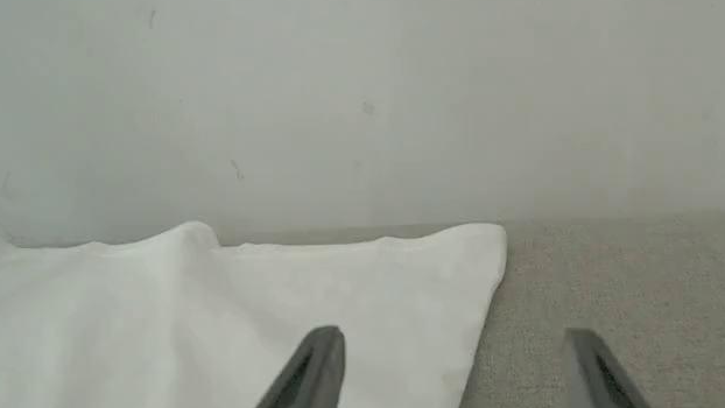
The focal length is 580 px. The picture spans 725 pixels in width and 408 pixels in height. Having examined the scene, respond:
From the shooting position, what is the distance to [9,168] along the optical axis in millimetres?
574

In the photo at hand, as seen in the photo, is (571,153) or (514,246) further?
(571,153)

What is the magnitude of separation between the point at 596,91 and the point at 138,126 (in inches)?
14.89

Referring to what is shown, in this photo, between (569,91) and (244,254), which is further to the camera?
(569,91)

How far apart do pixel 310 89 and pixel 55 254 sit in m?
0.215

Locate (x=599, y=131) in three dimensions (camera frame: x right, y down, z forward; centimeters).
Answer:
(19.0, -6.0, 44.8)

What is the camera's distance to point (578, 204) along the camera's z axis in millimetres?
482

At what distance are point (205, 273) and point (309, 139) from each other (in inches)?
7.94

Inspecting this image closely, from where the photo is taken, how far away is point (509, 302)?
0.893ft

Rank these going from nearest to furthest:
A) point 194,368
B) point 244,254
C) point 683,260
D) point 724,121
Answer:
1. point 194,368
2. point 683,260
3. point 244,254
4. point 724,121

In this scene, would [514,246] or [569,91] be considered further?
[569,91]

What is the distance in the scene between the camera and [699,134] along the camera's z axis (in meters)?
0.432

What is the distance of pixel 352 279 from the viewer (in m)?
0.307

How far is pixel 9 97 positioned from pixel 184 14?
18.1cm

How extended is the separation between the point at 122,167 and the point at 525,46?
1.187 ft

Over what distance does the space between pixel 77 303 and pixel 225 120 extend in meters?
0.222

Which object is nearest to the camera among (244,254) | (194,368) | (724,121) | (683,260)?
(194,368)

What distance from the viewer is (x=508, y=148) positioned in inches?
18.51

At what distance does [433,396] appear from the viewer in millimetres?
210

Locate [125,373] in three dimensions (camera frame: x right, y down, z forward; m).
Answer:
(-0.101, 0.073, 0.256)

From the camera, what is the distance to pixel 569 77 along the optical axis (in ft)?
1.421

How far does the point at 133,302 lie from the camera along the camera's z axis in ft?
1.038

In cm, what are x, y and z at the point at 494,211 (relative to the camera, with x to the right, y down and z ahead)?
(11.6, 0.6, 50.2)
